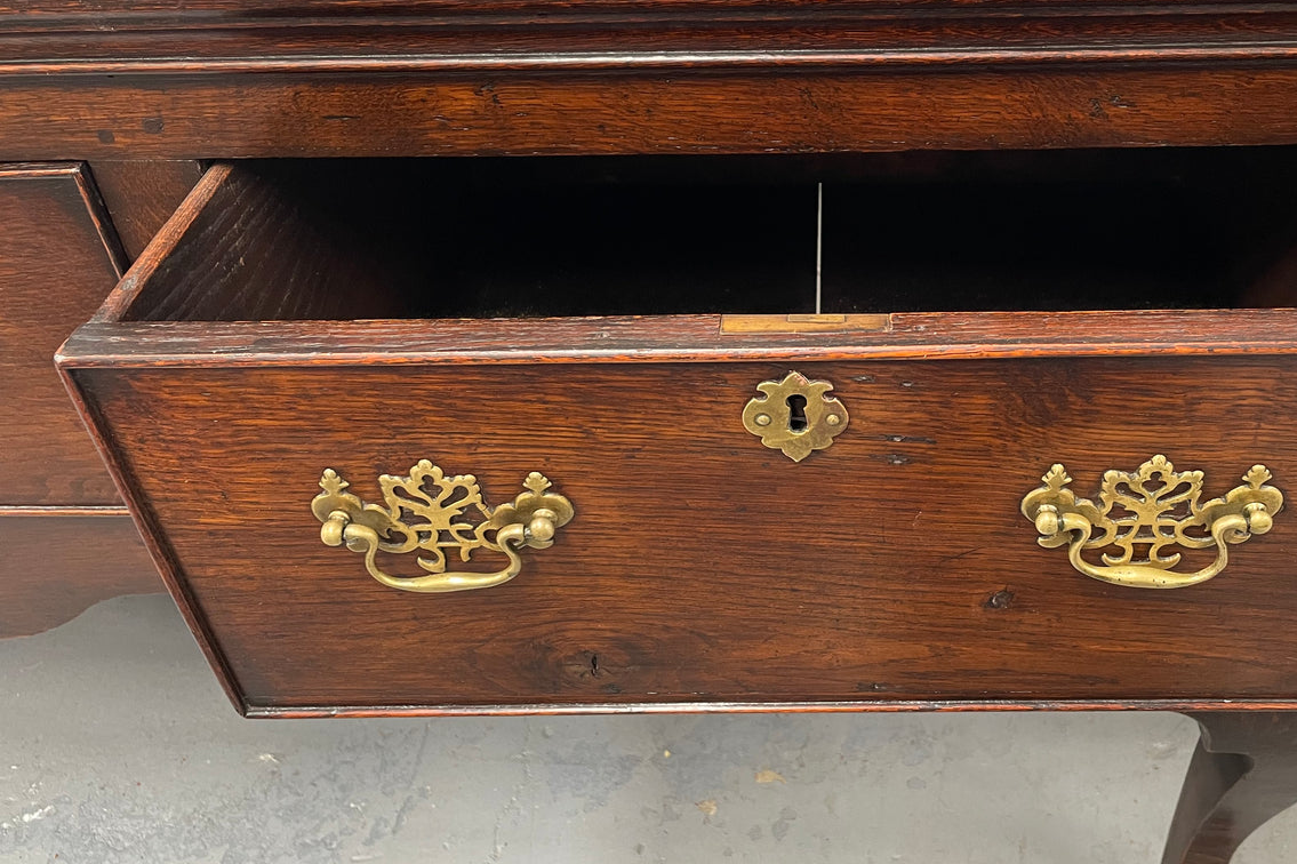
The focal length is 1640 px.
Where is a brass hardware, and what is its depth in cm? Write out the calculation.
Location: (440, 526)
Opposite edges: (318, 519), (565, 522)
Size in pixels = sqrt((565 - 318)**2 + (522 - 519)**2) = 247 px
Real size ~ 9.5 cm
Distance = focal length * real size / size in pixels = 1640 * 9.5 / 247 = 63.1 cm
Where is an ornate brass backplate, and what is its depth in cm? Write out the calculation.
Location: (1150, 522)
Opposite edges: (1021, 512), (1282, 509)
Size in pixels = sqrt((1282 - 1021)**2 + (512 - 509)**2) = 261 px
Real size ~ 10.0 cm
Distance = focal length * real size / size in pixels = 1640 * 10.0 / 261 = 62.8 cm
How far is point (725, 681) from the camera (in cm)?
70.3
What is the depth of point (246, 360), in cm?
57.9
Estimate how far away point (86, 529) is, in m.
0.833
